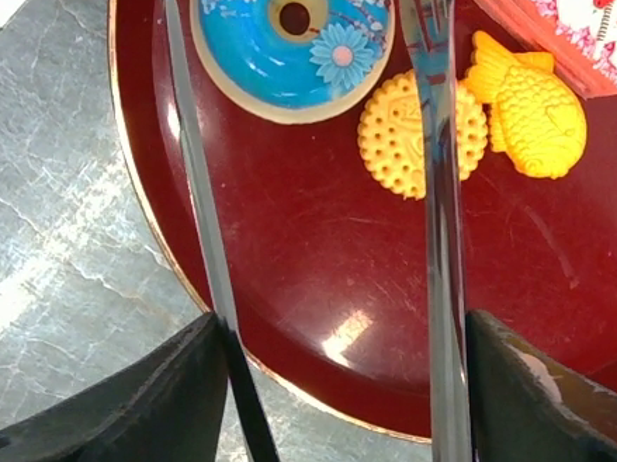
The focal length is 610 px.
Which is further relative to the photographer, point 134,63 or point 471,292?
point 471,292

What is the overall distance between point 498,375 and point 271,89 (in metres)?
0.127

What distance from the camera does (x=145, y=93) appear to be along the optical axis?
217 millimetres

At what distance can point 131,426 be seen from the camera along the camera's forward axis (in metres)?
0.083

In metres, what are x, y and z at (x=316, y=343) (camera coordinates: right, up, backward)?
(0.004, -0.047, -0.251)

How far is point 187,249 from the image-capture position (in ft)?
0.735

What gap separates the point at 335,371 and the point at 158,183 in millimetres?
103

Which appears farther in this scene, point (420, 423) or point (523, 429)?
point (420, 423)

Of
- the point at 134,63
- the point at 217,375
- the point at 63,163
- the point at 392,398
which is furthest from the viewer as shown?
the point at 392,398

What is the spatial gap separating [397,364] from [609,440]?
0.191 metres

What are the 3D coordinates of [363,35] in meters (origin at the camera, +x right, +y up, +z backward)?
(0.018, 0.063, -0.198)

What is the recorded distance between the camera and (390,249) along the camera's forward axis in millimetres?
249

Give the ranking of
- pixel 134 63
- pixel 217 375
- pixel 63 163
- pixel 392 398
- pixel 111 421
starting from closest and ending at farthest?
pixel 111 421
pixel 217 375
pixel 134 63
pixel 63 163
pixel 392 398

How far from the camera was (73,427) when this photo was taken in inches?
3.24

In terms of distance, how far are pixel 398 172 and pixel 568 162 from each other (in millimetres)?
67

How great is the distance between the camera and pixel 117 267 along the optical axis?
0.789 ft

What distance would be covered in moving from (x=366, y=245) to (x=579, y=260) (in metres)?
0.097

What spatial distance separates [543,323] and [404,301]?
0.066m

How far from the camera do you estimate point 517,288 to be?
0.850ft

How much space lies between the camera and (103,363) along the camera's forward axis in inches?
9.72

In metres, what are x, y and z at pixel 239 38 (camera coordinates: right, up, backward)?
(-0.021, 0.061, -0.196)

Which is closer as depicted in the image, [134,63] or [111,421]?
[111,421]

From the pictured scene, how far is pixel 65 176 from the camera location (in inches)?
9.14
